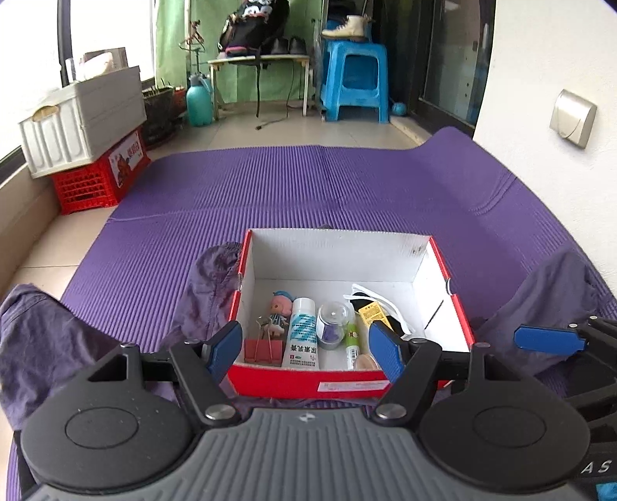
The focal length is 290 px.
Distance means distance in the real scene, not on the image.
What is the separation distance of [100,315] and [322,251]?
408 millimetres

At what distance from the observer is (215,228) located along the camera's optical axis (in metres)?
0.61

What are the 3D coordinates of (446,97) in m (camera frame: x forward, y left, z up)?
(1.295, -0.751, 0.838)

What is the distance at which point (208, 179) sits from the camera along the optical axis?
0.80m

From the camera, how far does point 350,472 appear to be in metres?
0.04

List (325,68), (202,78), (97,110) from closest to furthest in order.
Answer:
1. (97,110)
2. (202,78)
3. (325,68)

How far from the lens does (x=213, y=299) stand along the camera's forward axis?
44.1 centimetres

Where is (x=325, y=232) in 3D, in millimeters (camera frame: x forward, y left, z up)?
(416, -24, 26)

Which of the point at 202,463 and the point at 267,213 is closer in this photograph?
the point at 202,463

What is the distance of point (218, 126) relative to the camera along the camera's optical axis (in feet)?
4.13

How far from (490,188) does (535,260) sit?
0.27 metres

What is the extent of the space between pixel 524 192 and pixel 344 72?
109.4 cm

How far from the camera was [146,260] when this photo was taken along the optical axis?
52.5 cm

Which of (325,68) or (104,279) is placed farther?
(325,68)

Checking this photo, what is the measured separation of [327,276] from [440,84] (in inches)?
55.28

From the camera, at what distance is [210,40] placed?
4.040 ft

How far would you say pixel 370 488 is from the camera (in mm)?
37

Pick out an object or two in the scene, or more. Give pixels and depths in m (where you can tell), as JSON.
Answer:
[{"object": "blue stool", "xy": [354, 81], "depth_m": 1.310}, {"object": "white tube", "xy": [302, 334], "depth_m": 0.377}, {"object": "small doll", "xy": [279, 309], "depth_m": 0.402}, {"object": "red binder clip", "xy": [262, 350], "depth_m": 0.365}, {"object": "red cardboard box", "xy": [340, 381], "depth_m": 0.280}, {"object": "clear round jar", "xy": [332, 322]}]
